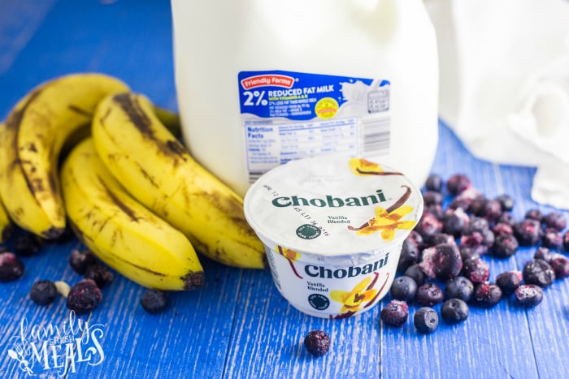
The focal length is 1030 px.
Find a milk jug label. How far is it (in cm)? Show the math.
Pixel: (311, 117)
Edge pixels: (241, 118), (389, 114)
Size in the image = √((389 - 241)² + (118 - 114)²) = 148 px
Physical size ≈ 8.6 cm
Depth = focal length × physical size / size in the image = 1030 × 8.6 / 148 = 59.9 cm
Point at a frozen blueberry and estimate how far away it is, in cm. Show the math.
Pixel: (441, 261)
Edge pixels: (419, 264), (462, 260)
Size in the image = √((462 - 419)² + (264 - 260)²) = 43 px
Physical size ≈ 2.5 cm
Depth = focal length × physical size / size in the image = 1030 × 2.5 / 43 = 59.9 cm
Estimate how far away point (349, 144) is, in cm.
61.1
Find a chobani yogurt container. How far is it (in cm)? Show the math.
Pixel: (333, 230)
Edge pixels: (249, 191), (397, 260)
Size in the image = √((397 - 249)² + (260 - 191)²) = 163 px
Physical size ≈ 8.9 cm
Depth = focal length × physical size / size in the image = 1030 × 8.9 / 163 = 56.2 cm
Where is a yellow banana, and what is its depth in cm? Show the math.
Pixel: (172, 181)
Edge pixels: (99, 103), (258, 267)
Size in the image = √((258 - 99)² + (267 - 103)²) = 228 px
Physical size ≈ 13.5 cm
Depth = focal length × physical size / size in the image = 1030 × 13.5 / 228 = 61.0 cm
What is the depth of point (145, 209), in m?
0.606
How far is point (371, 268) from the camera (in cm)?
54.8
